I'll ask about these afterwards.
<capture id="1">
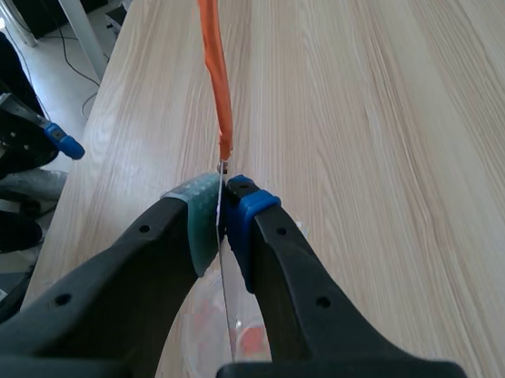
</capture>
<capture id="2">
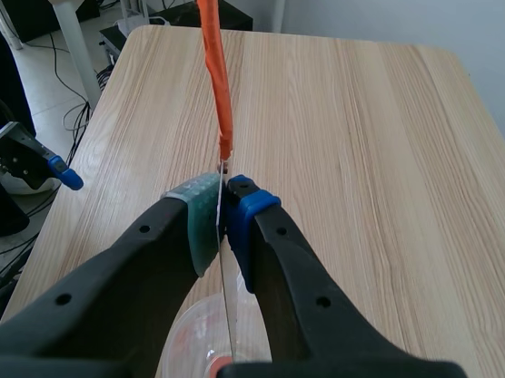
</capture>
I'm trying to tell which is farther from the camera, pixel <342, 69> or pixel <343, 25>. pixel <343, 25>
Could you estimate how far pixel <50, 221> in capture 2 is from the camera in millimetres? 405 mm
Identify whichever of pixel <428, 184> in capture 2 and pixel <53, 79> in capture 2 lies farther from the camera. pixel <53, 79> in capture 2
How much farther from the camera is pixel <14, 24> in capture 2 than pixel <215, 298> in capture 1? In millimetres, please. 1496 mm
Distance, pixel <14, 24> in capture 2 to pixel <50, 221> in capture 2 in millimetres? 1948 mm
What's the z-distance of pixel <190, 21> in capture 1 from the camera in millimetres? 565 mm
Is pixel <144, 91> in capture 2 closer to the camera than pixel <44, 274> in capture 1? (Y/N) N
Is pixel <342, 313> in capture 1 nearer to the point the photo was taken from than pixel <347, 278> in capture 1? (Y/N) Y
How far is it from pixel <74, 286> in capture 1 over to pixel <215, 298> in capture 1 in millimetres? 265 mm
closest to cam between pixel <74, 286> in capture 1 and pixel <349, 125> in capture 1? pixel <74, 286> in capture 1
